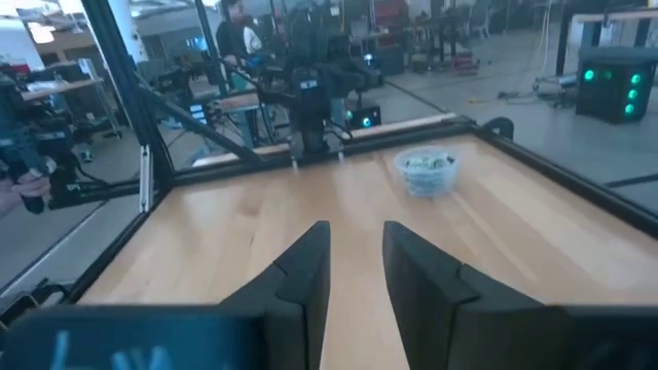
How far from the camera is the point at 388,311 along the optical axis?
34.2 centimetres

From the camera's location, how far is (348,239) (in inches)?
18.56

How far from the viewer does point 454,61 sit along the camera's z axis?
5056mm

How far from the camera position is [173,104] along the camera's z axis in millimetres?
742

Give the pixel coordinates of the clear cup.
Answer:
[427,171]

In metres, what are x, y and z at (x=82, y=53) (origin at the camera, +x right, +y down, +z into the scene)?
(-3.001, -1.586, 4.033)

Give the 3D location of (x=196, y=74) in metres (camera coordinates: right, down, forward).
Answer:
(-0.957, -0.795, 2.417)

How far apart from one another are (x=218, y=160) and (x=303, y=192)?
35.0 cm

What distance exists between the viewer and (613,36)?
3.360 metres

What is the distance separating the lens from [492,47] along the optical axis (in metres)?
4.934

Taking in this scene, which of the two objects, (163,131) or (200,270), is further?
(163,131)

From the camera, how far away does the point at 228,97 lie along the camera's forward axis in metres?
2.196

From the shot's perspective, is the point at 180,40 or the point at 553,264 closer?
the point at 553,264

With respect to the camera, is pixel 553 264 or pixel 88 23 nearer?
pixel 553 264

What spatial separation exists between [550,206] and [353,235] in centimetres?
28.0

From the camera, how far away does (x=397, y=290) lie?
0.093 m

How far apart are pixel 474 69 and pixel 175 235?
5282mm

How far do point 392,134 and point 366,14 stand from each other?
14.548ft
